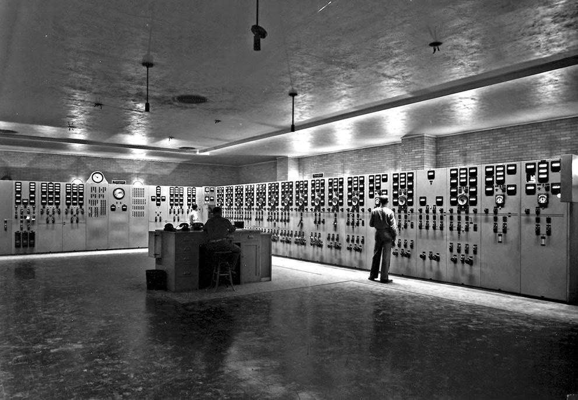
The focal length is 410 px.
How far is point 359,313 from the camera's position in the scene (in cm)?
627

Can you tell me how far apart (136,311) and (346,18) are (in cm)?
517

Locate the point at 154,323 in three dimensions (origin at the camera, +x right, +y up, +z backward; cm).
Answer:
(-187, -172, -566)

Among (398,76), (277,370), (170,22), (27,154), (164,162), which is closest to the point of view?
(277,370)

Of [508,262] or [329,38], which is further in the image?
[508,262]

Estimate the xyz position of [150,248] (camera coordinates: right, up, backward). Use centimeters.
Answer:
(-295, -103, -868)

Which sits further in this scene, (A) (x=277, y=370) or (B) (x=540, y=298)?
(B) (x=540, y=298)

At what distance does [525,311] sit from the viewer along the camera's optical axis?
257 inches

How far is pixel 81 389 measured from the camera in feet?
11.6

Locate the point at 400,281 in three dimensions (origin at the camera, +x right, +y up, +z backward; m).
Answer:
(2.55, -1.85, -9.26)

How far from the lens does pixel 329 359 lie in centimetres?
435

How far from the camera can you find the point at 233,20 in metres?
5.02

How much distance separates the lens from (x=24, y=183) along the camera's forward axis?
13586 millimetres

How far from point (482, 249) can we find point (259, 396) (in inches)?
258

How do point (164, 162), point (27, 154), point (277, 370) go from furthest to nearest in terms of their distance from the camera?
point (164, 162) > point (27, 154) > point (277, 370)

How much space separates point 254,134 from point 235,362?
919 cm

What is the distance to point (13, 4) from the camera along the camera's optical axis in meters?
4.59

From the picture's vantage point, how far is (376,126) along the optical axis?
10.7 meters

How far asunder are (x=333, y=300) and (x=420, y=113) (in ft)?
15.9

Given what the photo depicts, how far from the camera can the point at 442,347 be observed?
4754 millimetres

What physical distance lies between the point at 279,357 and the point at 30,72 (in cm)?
618

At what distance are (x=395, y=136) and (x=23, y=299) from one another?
32.9 ft

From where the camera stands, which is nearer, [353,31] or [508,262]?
[353,31]
